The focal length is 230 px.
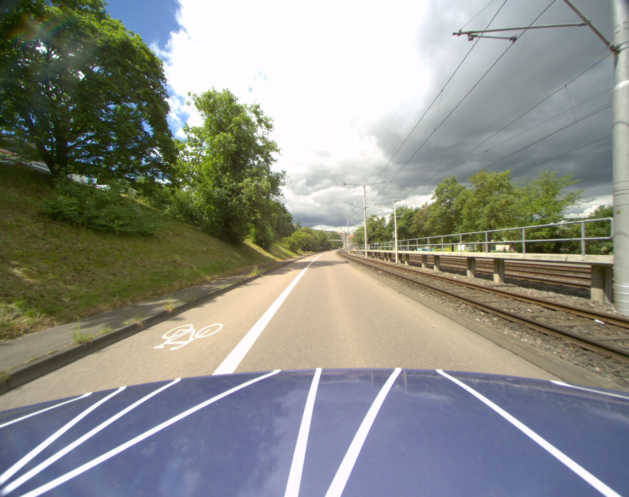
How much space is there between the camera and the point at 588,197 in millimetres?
30923

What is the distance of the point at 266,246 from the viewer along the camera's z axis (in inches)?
1212

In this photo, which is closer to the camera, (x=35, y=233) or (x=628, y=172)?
(x=628, y=172)

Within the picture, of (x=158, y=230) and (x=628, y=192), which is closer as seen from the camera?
(x=628, y=192)

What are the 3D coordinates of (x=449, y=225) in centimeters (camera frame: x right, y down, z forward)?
(1865, -316, 3196)

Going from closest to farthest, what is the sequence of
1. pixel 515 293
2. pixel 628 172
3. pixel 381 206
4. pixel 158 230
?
pixel 628 172
pixel 515 293
pixel 158 230
pixel 381 206

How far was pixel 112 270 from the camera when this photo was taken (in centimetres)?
782

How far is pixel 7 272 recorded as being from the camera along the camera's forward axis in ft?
18.0

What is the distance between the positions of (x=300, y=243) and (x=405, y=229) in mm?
22027

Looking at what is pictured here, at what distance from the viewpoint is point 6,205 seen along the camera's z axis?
337 inches

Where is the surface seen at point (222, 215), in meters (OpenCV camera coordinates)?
(-7.86, -2.80, 20.27)

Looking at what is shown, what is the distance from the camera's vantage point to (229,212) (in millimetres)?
19795

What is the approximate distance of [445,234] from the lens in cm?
3297

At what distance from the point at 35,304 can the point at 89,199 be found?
5.74 m

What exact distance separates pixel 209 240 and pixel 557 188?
45.5 metres

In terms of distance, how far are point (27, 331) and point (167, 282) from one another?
4.56 metres

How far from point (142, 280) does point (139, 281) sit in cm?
19

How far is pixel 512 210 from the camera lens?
74.6ft

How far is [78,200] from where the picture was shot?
9.02m

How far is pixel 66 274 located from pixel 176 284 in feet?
10.4

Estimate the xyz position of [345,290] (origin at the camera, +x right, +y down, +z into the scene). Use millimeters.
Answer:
(1231, 1670, 9250)

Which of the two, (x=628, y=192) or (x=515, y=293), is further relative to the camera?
(x=515, y=293)

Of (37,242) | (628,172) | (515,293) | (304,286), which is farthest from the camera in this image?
(304,286)
